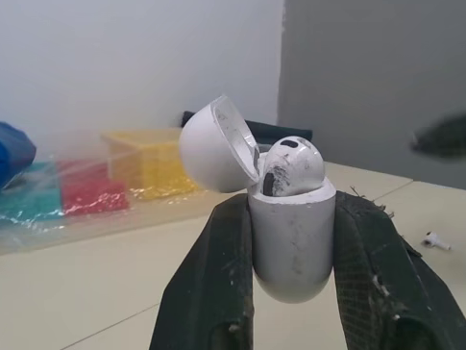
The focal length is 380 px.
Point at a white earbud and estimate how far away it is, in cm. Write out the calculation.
Position in the image: (294, 170)
Endpoints: (264, 166), (324, 166)
Apparent size = 324 - 264 = 60 px
True size ≈ 1.3 cm
Distance from the camera = focal length * true size / apparent size = 380 * 1.3 / 60 = 8.2 cm
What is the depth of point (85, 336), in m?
0.232
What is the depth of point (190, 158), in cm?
8.3
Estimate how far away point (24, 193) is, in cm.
41.1
